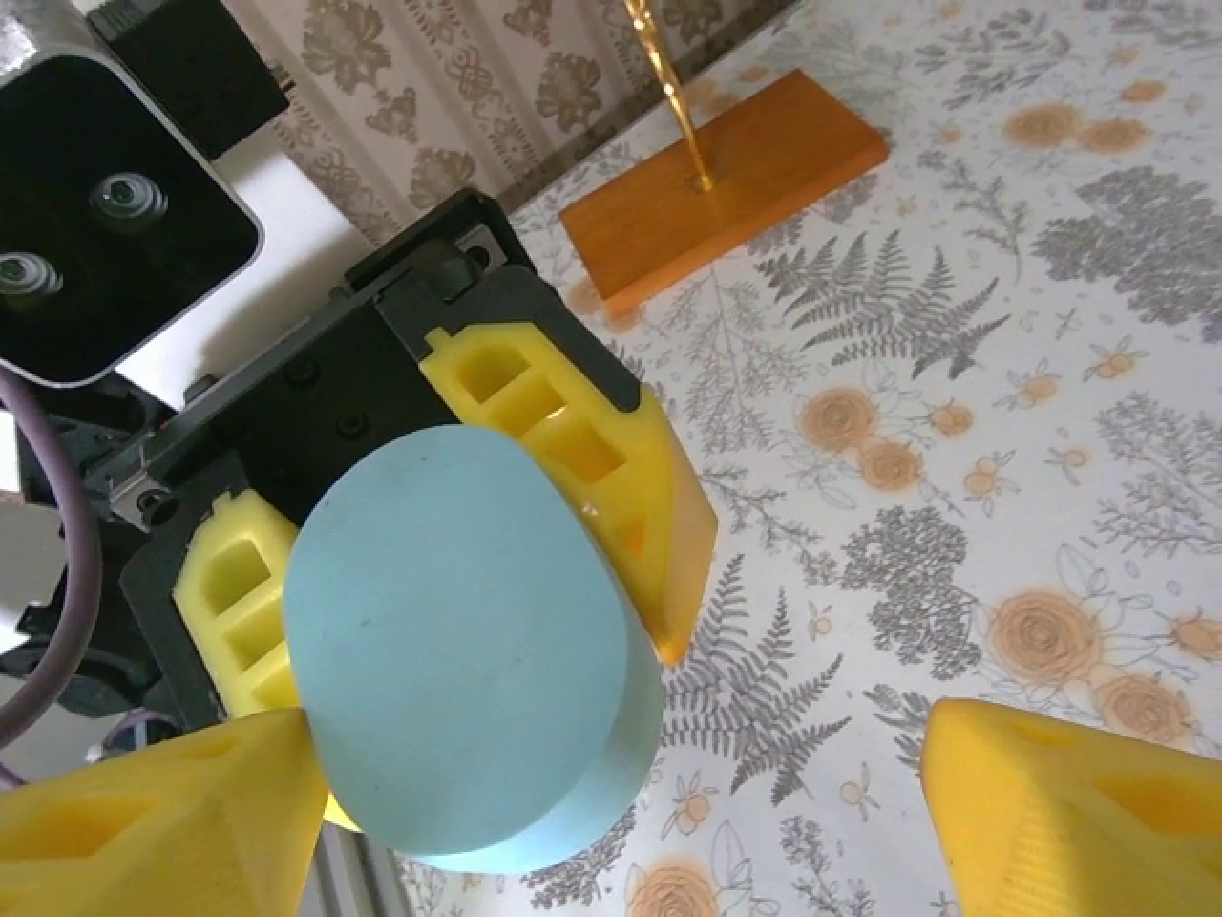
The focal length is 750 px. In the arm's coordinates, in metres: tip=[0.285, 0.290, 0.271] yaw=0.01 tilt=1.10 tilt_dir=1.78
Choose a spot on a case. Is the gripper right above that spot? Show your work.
Case: at (470, 650)
Going straight down, the gripper lands at: (626, 742)
Error right in the picture ≈ -0.013 m
Error up in the picture ≈ 0.007 m
Picture right, in the arm's axes = (cos(yaw), sin(yaw)) = (cos(0.01), sin(0.01)) = (1.000, 0.010)
Picture up, in the arm's axes = (-sin(yaw), cos(yaw)) = (-0.010, 1.000)
Move = error right * picture right + error up * picture up = -0.013 * (1.000, 0.010) + 0.007 * (-0.010, 1.000) = (-0.013, 0.007) m
Goal = tip + move = (0.285, 0.290) + (-0.013, 0.007) = (0.272, 0.297) m
Length of the move = sqrt((-0.013)^2 + 0.007^2) = 0.015 m
Lined up (within 0.02 m)? 0.015 < 0.02, so yes
